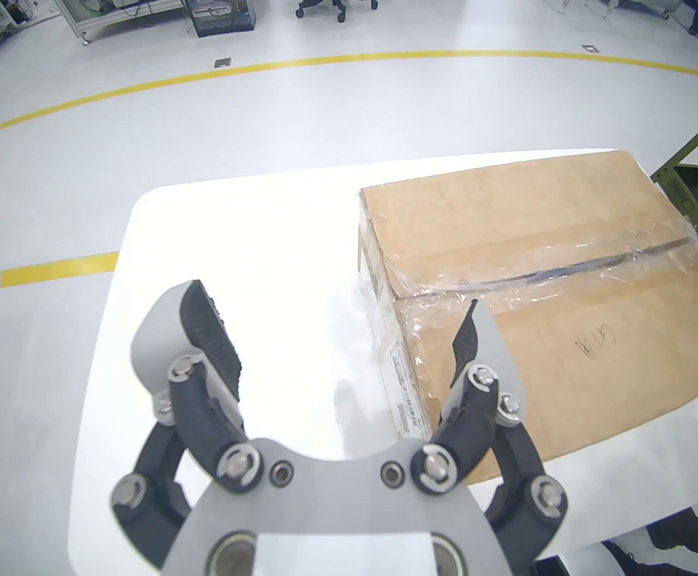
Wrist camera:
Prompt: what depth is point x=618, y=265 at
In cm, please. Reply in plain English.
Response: Approximately 20.7 cm.

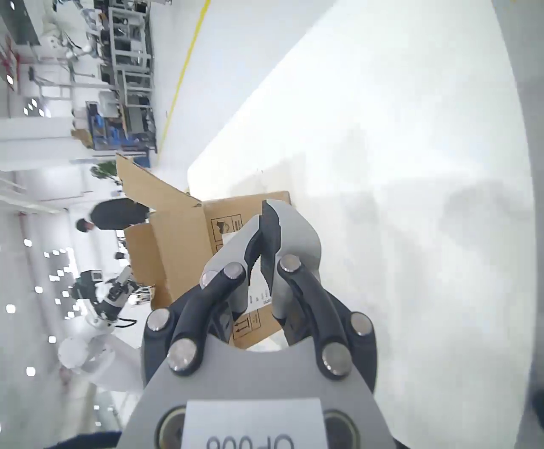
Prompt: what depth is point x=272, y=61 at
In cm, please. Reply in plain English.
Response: Approximately 120.9 cm.

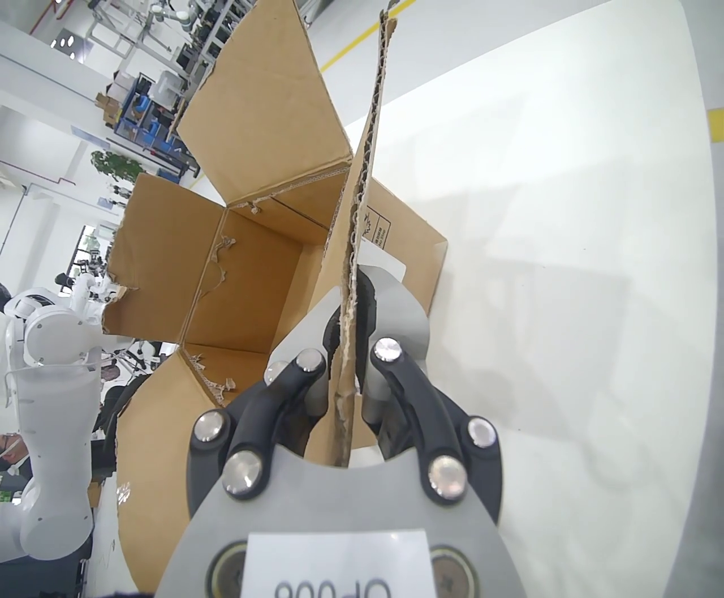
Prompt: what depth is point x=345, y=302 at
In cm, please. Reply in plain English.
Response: Approximately 11.3 cm.

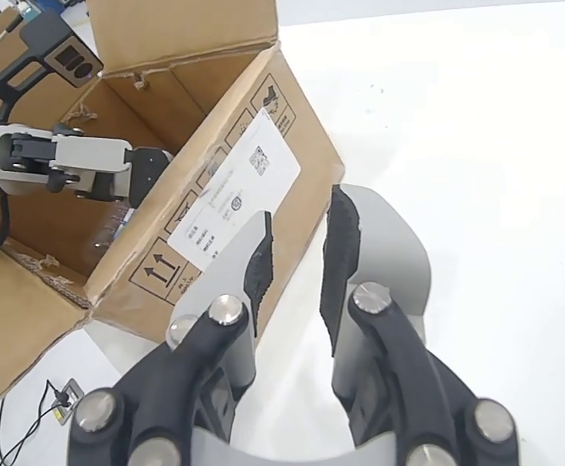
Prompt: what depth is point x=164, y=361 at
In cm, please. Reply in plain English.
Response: Approximately 7.6 cm.

